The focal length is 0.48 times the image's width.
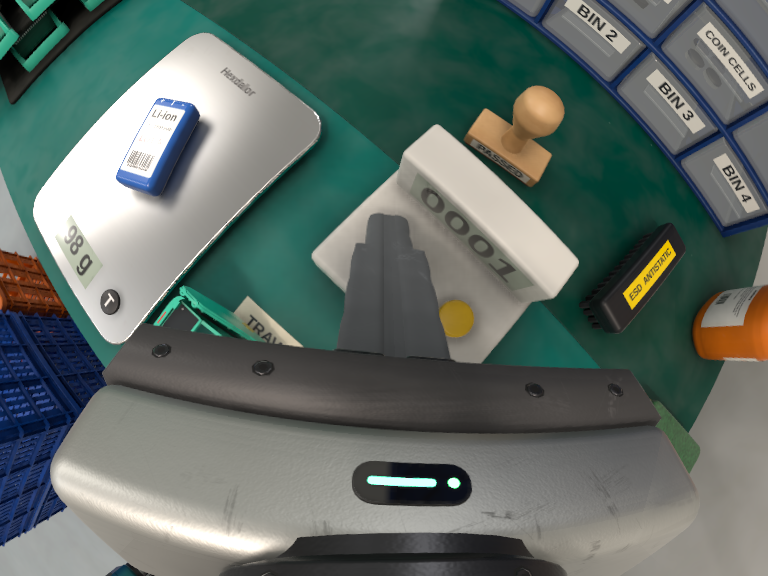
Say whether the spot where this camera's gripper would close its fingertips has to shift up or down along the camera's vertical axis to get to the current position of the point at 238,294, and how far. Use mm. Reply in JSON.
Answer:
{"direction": "down", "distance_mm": 34}

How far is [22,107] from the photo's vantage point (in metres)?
0.23

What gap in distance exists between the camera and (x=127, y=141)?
0.730ft

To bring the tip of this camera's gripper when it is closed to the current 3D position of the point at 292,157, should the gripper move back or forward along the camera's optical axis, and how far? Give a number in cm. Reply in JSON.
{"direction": "forward", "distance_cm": 2.4}

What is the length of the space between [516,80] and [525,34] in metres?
0.07

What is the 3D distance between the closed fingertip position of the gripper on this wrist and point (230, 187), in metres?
0.11

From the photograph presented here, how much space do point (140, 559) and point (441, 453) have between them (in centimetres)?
6.6

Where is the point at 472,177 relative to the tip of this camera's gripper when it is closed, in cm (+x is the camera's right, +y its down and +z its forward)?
(4.5, -2.7, -2.4)

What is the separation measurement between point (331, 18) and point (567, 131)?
22.8cm

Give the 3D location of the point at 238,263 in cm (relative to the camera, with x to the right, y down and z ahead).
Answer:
(-9.8, -1.7, 23.8)

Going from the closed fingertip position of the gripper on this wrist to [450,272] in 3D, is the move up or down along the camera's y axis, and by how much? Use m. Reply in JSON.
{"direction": "down", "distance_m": 0.021}

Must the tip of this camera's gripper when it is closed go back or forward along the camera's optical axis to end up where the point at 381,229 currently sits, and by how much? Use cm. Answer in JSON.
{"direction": "back", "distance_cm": 2.9}

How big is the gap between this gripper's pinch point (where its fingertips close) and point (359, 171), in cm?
7.1

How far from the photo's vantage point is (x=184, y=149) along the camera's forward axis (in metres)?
0.23

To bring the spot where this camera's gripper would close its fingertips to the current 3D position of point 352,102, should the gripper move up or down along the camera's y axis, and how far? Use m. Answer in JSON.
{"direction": "up", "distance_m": 0.111}

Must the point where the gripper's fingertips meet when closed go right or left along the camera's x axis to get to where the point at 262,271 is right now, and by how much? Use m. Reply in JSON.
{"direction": "left", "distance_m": 0.082}

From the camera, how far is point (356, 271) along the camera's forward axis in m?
0.14

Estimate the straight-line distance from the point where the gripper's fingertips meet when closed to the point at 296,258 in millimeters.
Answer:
69

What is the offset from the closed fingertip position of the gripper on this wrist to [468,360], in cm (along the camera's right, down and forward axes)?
(4.9, 7.3, 0.8)

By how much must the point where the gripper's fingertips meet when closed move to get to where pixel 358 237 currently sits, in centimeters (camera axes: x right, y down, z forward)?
(-1.6, 0.0, 1.1)
